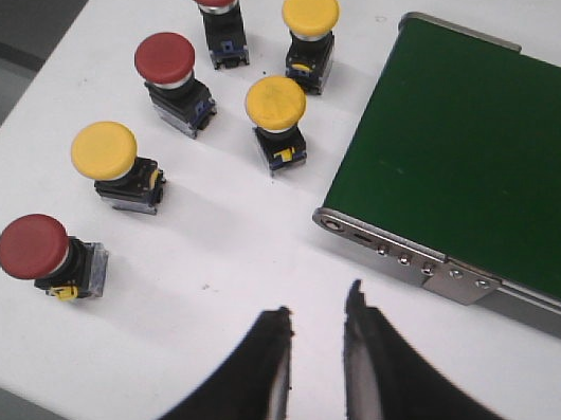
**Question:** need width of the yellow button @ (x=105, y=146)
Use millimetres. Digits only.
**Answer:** 38

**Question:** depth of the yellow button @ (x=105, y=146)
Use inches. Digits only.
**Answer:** 12.2

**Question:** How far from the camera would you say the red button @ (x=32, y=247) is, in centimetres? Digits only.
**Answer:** 29.0

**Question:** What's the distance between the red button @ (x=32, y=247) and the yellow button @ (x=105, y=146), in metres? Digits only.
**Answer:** 0.070

